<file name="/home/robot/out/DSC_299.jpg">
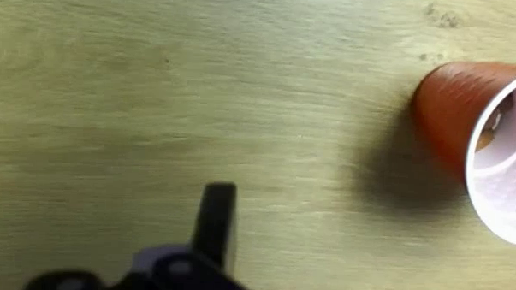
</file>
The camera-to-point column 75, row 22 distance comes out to 15.5 inches.
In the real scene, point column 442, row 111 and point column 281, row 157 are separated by 4.5 inches, point to point.
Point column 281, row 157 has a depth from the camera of 17.0 inches.
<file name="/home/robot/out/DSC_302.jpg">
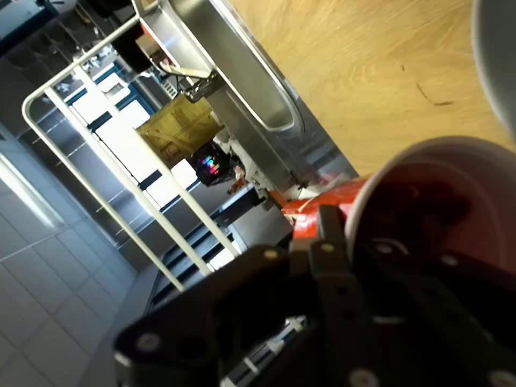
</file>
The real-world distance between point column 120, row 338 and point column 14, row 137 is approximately 270.9 inches.
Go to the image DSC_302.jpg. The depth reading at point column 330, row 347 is 3.0 inches.
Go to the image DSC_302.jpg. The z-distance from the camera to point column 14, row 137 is 231.6 inches.
